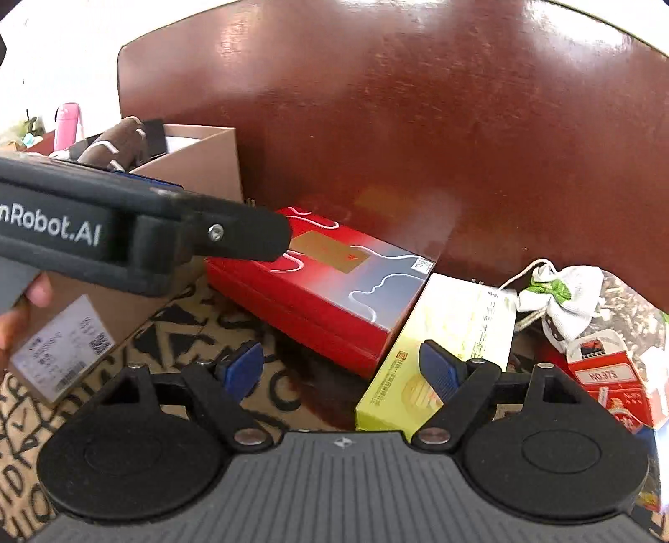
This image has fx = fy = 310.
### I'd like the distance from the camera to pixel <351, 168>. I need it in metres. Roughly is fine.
0.22

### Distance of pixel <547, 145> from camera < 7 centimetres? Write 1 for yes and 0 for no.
0

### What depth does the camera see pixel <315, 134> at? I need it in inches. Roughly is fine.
9

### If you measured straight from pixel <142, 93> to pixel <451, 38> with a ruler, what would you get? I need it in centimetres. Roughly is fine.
38

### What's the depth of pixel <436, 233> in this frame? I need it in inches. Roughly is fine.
8

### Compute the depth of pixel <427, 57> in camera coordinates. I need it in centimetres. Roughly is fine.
15

